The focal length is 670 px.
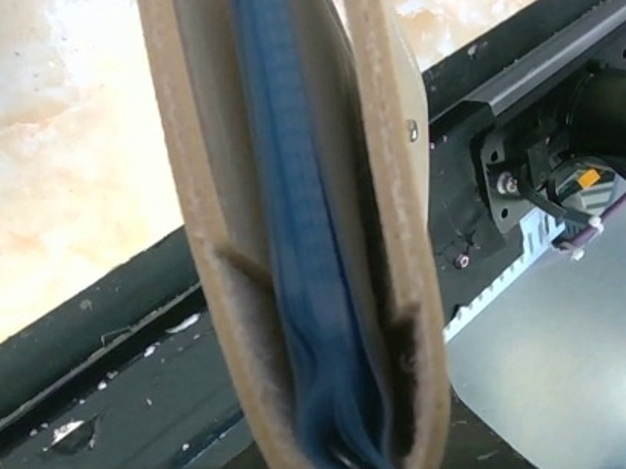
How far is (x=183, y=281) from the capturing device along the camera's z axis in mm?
296

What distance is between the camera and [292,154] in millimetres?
77

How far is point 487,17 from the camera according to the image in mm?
356

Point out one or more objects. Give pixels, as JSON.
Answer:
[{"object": "card holder", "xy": [191, 195]}]

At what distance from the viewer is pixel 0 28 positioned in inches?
8.79

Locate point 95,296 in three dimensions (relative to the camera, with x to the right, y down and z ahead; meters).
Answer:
(-0.085, 0.025, 0.271)

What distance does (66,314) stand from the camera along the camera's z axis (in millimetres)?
266

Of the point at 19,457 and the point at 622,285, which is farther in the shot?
the point at 622,285

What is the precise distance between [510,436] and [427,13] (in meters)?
0.281

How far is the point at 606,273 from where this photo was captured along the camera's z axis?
523 millimetres

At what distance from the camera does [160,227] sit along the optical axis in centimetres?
27.6

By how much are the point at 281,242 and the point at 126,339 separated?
22.6 cm

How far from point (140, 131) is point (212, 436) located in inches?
5.92

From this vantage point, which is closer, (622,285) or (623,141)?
(623,141)

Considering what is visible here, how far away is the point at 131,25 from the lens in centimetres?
24.7

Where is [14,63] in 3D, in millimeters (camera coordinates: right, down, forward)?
(-96, -55, 228)

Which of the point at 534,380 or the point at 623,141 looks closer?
the point at 623,141

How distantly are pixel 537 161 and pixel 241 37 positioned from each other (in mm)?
346
